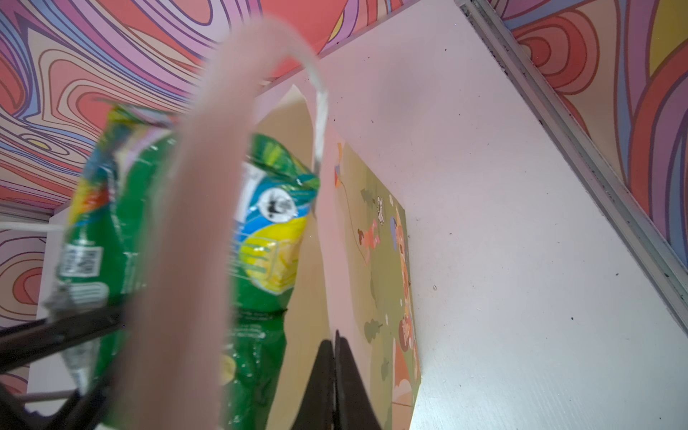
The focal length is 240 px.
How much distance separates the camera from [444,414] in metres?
0.288

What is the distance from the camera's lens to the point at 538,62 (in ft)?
1.271

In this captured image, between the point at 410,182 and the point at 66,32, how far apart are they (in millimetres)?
595

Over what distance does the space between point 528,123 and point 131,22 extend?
634 millimetres

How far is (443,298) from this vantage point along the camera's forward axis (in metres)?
0.318

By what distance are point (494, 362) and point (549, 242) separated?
153 millimetres

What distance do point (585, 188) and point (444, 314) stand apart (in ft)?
0.747

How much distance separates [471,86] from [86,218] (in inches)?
18.15

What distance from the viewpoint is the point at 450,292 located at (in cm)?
31.7

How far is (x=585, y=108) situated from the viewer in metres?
0.337

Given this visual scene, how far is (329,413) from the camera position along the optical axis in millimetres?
61

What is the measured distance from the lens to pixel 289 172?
9.2 centimetres

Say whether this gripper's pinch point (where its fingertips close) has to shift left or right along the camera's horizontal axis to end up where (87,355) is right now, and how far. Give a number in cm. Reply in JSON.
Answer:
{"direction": "left", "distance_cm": 10.4}

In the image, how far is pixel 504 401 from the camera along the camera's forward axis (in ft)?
0.898

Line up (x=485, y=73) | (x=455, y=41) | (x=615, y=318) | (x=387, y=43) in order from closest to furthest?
(x=615, y=318) → (x=485, y=73) → (x=455, y=41) → (x=387, y=43)

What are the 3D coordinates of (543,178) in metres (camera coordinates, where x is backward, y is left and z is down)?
(-0.314, -0.279, -0.044)

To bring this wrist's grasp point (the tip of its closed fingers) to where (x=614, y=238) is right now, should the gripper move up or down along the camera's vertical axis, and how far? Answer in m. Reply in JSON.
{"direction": "up", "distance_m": 0.024}

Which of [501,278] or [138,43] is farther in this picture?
[138,43]

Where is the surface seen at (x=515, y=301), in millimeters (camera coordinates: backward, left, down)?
(-292, -226, 100)

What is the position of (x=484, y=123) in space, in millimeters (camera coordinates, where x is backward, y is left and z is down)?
(-355, -228, -125)

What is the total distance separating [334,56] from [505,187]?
381 millimetres

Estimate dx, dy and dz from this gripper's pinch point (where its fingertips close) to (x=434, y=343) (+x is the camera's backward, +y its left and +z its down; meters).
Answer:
(-0.215, -0.135, 0.106)

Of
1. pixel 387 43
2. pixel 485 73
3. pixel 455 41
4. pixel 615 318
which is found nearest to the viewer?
pixel 615 318

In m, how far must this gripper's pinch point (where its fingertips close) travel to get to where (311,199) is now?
0.056

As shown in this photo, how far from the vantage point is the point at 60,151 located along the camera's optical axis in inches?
22.06

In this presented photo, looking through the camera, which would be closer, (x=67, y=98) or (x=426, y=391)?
(x=426, y=391)

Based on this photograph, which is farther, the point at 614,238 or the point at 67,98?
the point at 67,98
